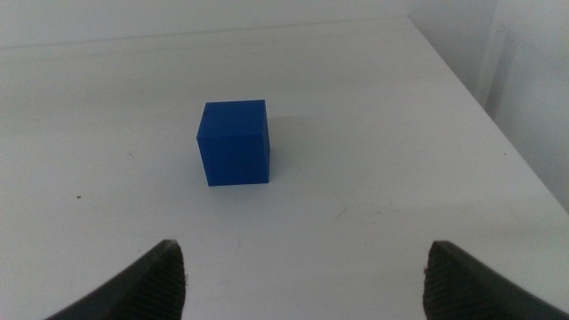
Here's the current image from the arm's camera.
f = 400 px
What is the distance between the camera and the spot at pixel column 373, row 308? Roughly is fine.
24 cm
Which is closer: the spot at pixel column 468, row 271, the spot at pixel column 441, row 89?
The spot at pixel column 468, row 271
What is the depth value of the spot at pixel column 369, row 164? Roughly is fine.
34 cm
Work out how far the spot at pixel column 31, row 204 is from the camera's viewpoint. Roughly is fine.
33 cm
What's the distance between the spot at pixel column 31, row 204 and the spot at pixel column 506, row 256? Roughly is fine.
36 cm
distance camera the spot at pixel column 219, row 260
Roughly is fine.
27 cm
